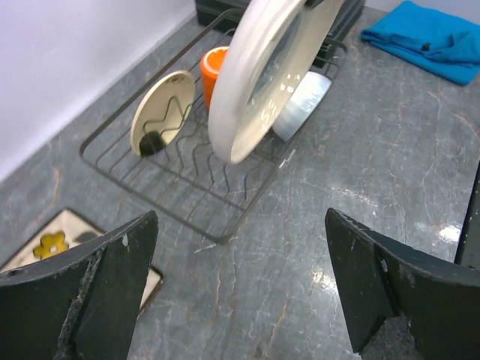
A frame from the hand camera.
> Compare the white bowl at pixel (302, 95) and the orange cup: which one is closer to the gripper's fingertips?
the white bowl
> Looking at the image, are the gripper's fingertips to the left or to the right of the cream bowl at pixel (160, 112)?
right
